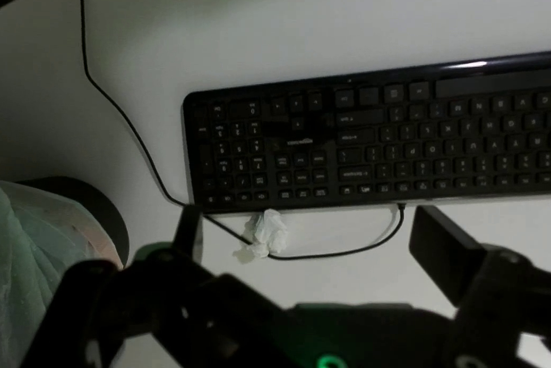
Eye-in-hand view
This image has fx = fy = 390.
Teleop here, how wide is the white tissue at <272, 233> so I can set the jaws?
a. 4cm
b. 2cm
a

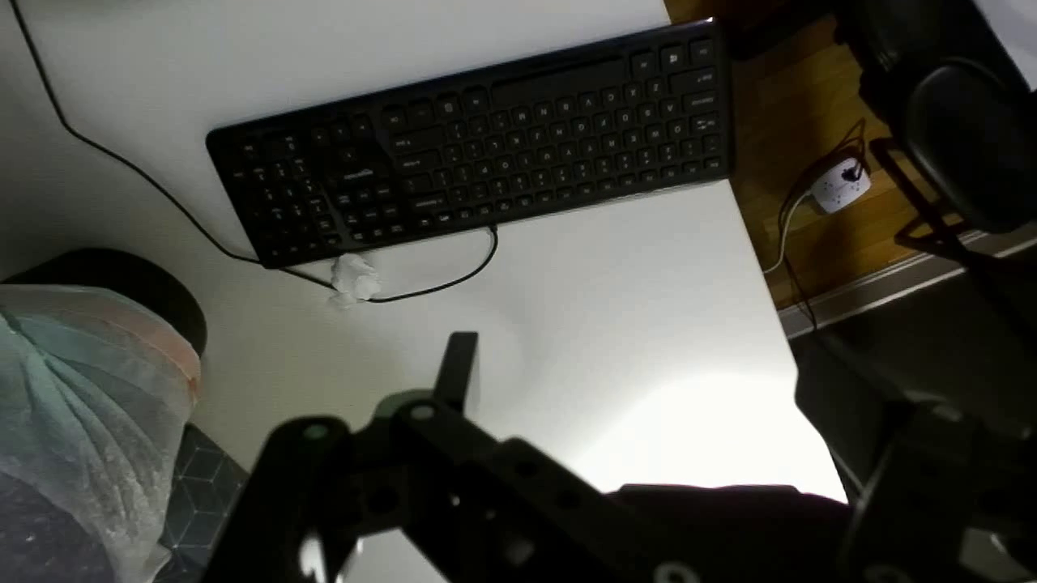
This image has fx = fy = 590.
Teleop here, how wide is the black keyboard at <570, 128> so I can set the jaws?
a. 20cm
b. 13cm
b

